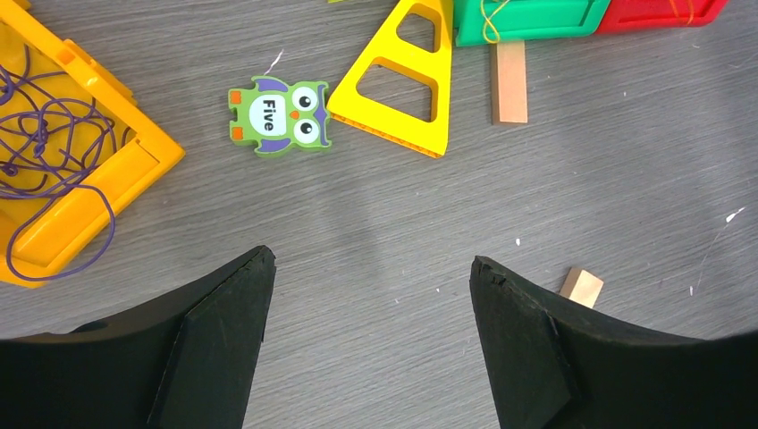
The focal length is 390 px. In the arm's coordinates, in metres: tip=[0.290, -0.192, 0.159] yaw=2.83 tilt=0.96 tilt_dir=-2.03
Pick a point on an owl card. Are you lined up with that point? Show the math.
Owl card: at (280, 111)
Where the gripper would land if lowered straight down: (335, 253)
Gap right in the picture: about -0.040 m
Gap up in the picture: about 0.099 m
Picture right, in the arm's axes = (cos(yaw), sin(yaw)) = (cos(2.83), sin(2.83)) = (-0.952, 0.307)
Picture up, in the arm's axes = (-sin(yaw), cos(yaw)) = (-0.307, -0.952)
Move = gap right * picture right + gap up * picture up = -0.040 * (-0.952, 0.307) + 0.099 * (-0.307, -0.952) = (0.008, -0.107) m
New position = tip + move = (0.290, -0.192) + (0.008, -0.107) = (0.298, -0.299) m
Distance to move = sqrt(0.008^2 + (-0.107)^2) = 0.107 m
Lined up (within 0.02 m)? 0.107 >= 0.02, so no
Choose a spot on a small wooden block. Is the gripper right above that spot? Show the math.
Small wooden block: at (583, 285)
Where the gripper would land if lowered straight down: (335, 253)
Gap right in the picture: about 0.205 m
Gap up in the picture: about -0.029 m
Picture right, in the arm's axes = (cos(yaw), sin(yaw)) = (cos(2.83), sin(2.83)) = (-0.952, 0.307)
Picture up, in the arm's axes = (-sin(yaw), cos(yaw)) = (-0.307, -0.952)
Move = gap right * picture right + gap up * picture up = 0.205 * (-0.952, 0.307) + (-0.029) * (-0.307, -0.952) = (-0.186, 0.091) m
New position = tip + move = (0.290, -0.192) + (-0.186, 0.091) = (0.104, -0.101) m
Distance to move = sqrt((-0.186)^2 + 0.091^2) = 0.207 m
Lined up (within 0.02 m)? 0.207 >= 0.02, so no
